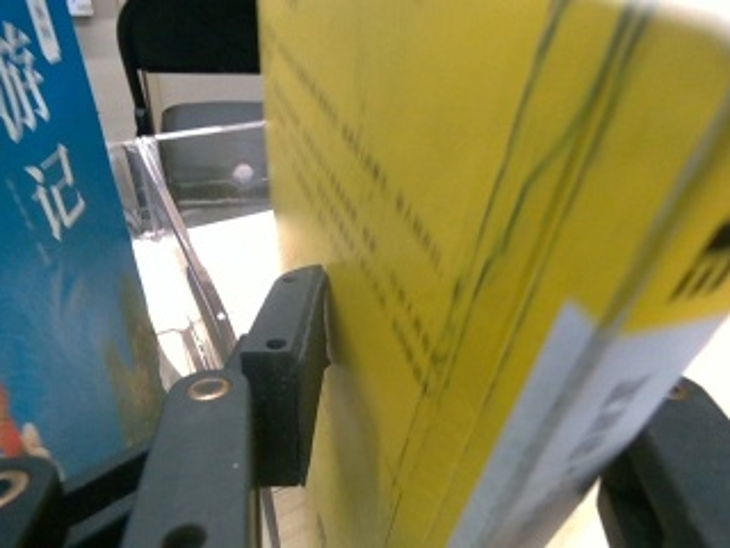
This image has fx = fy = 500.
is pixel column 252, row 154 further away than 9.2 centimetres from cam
Yep.
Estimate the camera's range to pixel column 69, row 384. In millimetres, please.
132 millimetres.
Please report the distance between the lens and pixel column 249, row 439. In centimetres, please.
6.1 centimetres.
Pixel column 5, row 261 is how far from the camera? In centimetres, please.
11.2 centimetres.
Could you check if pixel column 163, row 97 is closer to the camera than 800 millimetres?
Nope.
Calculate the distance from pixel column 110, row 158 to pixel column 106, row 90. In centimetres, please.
125.7 centimetres.
